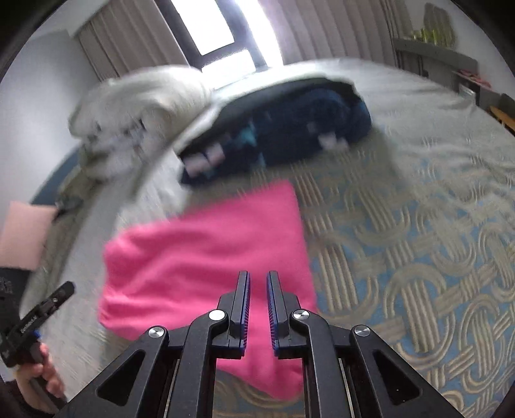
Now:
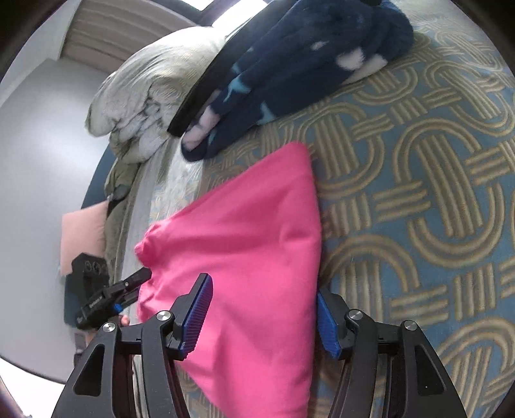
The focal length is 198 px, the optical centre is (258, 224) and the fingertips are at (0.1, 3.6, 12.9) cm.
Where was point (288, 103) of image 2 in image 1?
[278, 158]
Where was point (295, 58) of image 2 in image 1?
[293, 130]
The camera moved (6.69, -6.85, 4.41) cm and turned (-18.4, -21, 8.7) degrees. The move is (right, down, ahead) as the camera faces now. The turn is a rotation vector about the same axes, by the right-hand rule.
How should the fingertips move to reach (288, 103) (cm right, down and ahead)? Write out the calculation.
Same point in image 1: (278, 158)
Lens distortion: significant, but it mostly cancels in the depth
With the camera's turn undone = (278, 158) rotated by (18.4, 21, -8.7) degrees = (351, 51)
Disparity in x = 351 − 288 = 63 px
Pixels from centre = 351 − 258 = 93 px
Depth = (focal length × move right − pixels from centre × move ahead) / disparity = (198 × 6.69 − 93 × 4.41) / 63 = (1324.62 − 410.13) / 63 = 914.49 / 63 = 14.5 cm
Right of the camera ≈ 2.6 cm
Down from the camera ≈ -10.4 cm
Offset = (right, down, depth) − fingertips = (2.6, -10.4, 14.5) − (0.1, 3.6, 12.9) = (2.5, -14.0, 1.6) cm
If I closed now, would that point be between the fingertips? no
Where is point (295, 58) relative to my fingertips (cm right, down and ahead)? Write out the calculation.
Same point in image 1: (293, 130)
Lens distortion: too large to triangulate
Depth by eye ≈ 11.2 cm
Right of the camera ≈ 3.0 cm
Down from the camera ≈ -13.1 cm
Offset = (right, down, depth) − fingertips = (3.0, -13.1, 11.2) − (0.1, 3.6, 12.9) = (2.9, -16.7, -1.7) cm
If I closed now, would that point be between the fingertips? no
